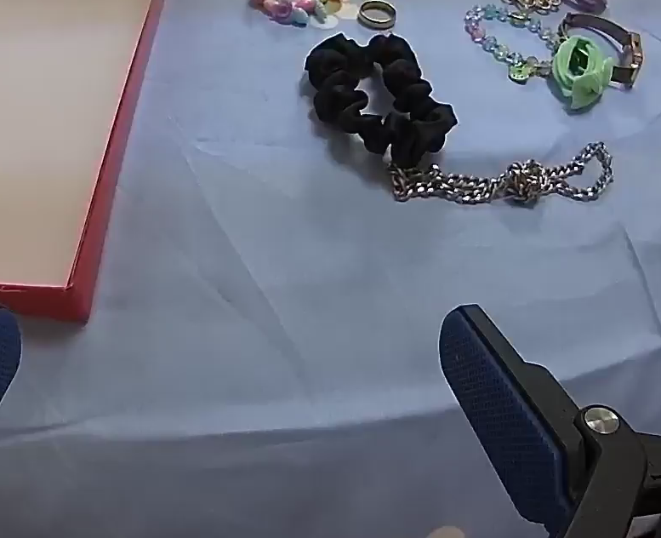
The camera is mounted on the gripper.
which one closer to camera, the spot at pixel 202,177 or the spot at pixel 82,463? the spot at pixel 82,463
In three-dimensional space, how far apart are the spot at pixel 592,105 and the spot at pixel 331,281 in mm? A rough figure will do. roughly 191mm
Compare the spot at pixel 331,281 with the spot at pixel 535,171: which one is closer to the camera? the spot at pixel 331,281
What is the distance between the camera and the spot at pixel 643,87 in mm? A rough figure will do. roughly 283mm
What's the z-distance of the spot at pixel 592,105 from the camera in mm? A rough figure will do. roughly 270mm
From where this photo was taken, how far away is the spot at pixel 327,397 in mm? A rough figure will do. roughly 189mm
